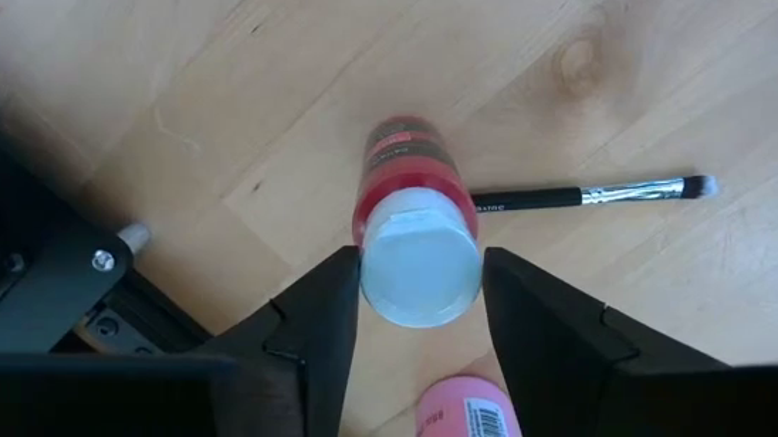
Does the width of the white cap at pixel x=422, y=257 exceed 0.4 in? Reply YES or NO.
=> YES.
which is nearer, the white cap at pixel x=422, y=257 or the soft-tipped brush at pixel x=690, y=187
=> The white cap, by the look of it.
